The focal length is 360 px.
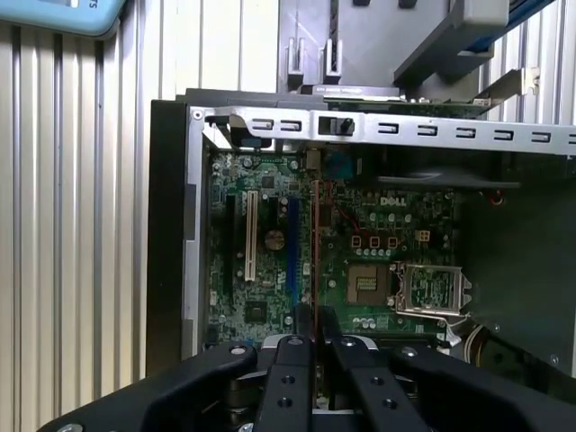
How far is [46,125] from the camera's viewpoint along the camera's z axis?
354 mm

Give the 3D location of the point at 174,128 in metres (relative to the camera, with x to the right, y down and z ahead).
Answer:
(-0.062, -0.050, 0.192)

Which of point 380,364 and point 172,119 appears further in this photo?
point 172,119

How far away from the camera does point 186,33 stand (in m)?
0.355

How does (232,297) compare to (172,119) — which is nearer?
(172,119)

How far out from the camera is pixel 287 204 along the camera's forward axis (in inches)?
13.65

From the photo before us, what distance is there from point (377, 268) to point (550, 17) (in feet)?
1.050

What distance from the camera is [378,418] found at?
7.2 centimetres

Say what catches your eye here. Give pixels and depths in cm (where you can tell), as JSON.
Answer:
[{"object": "ram", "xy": [315, 238]}, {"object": "motherboard", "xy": [396, 226], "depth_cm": 35.6}]

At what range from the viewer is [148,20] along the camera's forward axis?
35.2 cm

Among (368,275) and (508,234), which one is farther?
(368,275)

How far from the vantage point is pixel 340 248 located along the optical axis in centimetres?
35.5

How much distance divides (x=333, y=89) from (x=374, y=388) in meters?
0.249

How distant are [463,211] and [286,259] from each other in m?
0.185

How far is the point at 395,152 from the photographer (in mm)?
216

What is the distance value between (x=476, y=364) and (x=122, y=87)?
0.461 meters

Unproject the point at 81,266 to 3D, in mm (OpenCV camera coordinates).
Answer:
(-213, 48, 362)

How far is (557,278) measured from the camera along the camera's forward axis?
23.6cm
